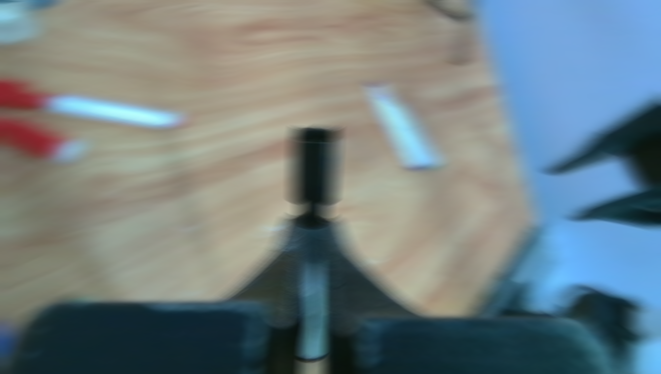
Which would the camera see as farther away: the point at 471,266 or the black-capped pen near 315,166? point at 471,266
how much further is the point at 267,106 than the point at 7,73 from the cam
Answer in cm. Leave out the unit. 12.4
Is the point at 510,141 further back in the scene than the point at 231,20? Yes.
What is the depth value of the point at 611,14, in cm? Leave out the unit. 64.5
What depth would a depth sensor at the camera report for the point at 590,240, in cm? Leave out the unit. 76.0
